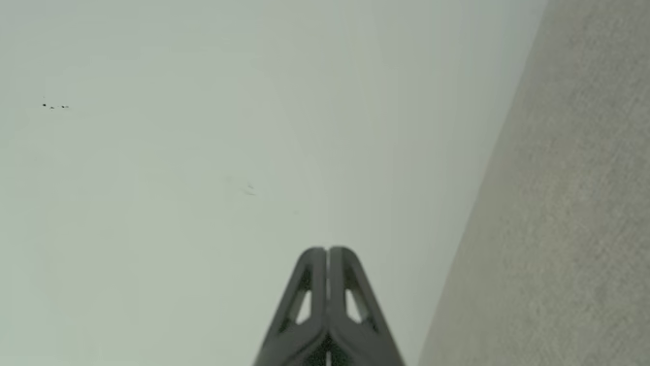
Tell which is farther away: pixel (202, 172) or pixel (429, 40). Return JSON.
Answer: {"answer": "pixel (202, 172)"}
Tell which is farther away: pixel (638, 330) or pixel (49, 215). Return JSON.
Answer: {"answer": "pixel (49, 215)"}
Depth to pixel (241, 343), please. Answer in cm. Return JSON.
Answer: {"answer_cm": 81.2}
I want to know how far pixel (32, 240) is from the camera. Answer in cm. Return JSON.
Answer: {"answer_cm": 72.3}
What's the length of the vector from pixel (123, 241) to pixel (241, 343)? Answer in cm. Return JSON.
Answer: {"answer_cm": 26.7}
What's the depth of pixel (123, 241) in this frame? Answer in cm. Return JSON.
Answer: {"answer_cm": 71.9}
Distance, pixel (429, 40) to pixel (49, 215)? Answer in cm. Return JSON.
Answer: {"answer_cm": 58.6}
